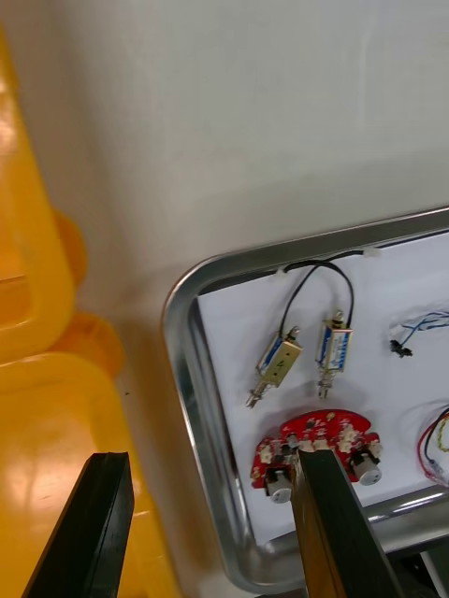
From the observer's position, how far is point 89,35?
0.571 ft

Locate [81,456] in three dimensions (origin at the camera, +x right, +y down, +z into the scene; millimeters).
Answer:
(-88, 109, 239)

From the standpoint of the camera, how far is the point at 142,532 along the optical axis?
0.594ft

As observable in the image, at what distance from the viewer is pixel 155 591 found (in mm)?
196

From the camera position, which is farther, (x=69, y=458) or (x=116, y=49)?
(x=69, y=458)

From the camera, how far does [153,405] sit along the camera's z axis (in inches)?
9.39

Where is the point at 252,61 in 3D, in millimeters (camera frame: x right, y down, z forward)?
(19, -118, 188)

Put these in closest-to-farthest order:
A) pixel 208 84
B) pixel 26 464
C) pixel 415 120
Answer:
pixel 208 84 → pixel 415 120 → pixel 26 464

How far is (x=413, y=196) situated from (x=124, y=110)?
0.574 ft

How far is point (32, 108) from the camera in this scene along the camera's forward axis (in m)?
0.18

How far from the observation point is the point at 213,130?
0.20m

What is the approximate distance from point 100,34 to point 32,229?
11.1cm

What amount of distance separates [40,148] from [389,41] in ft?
0.63

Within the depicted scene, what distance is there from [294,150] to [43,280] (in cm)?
14.7

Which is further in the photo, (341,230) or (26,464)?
(26,464)

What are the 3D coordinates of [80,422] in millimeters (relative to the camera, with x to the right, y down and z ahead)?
(-85, 84, 231)

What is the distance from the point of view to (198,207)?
206 millimetres

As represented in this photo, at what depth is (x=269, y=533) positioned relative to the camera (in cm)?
28.2

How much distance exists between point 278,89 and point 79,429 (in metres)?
0.23

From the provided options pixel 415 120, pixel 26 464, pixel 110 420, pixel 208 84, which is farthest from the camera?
pixel 26 464

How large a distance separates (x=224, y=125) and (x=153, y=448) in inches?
8.15

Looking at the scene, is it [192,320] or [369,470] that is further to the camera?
[369,470]

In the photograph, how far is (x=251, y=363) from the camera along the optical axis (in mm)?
236
